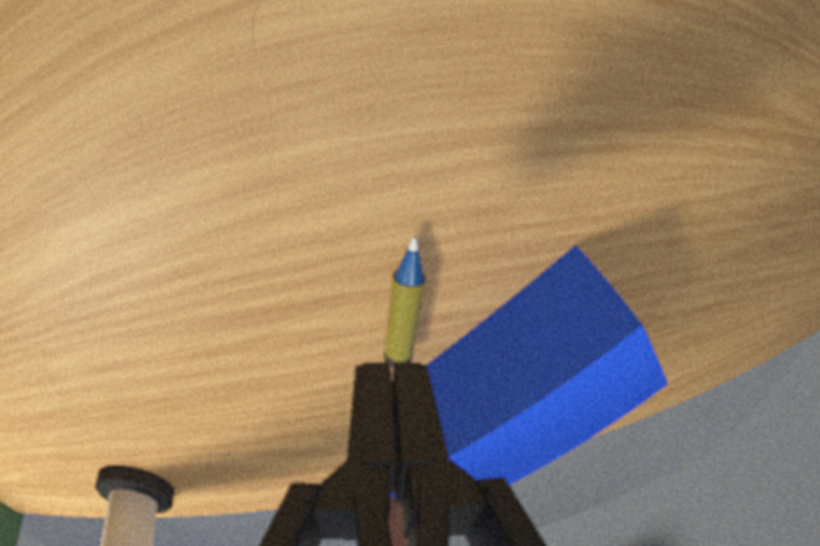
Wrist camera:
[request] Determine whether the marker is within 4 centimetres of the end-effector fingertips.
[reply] No.
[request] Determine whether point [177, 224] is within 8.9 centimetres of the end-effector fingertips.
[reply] No.
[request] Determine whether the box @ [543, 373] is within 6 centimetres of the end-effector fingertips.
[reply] No.
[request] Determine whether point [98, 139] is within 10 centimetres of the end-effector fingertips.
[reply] No.
